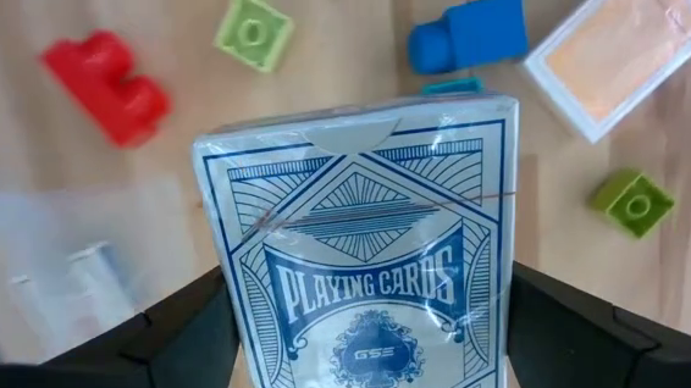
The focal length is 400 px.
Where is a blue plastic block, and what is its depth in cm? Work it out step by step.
Position in the image: (476, 37)
Endpoints: (408, 46), (524, 23)
Size in the image = √((524 − 408)² + (46 − 23)²) = 118 px
Real size ≈ 6.0 cm
Depth = focal length × real size / size in the image = 400 × 6.0 / 118 = 20.3 cm
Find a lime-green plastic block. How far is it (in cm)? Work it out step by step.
Position in the image: (630, 199)
Endpoints: (616, 223), (650, 181)
Size in the image = √((650 − 616)² + (223 − 181)²) = 54 px
Real size ≈ 3.1 cm
Depth = focal length × real size / size in the image = 400 × 3.1 / 54 = 23.0 cm
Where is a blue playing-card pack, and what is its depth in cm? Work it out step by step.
Position in the image: (359, 195)
Endpoints: (223, 268), (511, 263)
Size in the image = √((511 − 223)² + (268 − 263)²) = 288 px
Real size ≈ 6.3 cm
Depth = focal length × real size / size in the image = 400 × 6.3 / 288 = 8.8 cm
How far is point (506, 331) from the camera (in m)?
0.094
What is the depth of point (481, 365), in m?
0.096
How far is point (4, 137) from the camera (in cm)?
25.7
